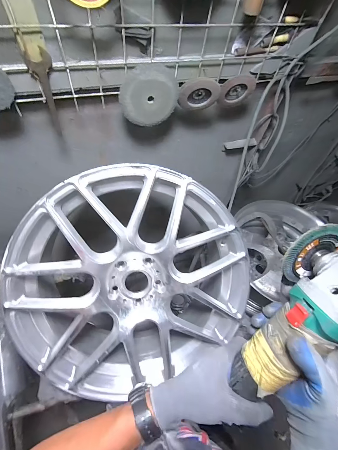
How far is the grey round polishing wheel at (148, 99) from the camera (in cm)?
48.0
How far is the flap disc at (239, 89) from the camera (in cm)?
54.1
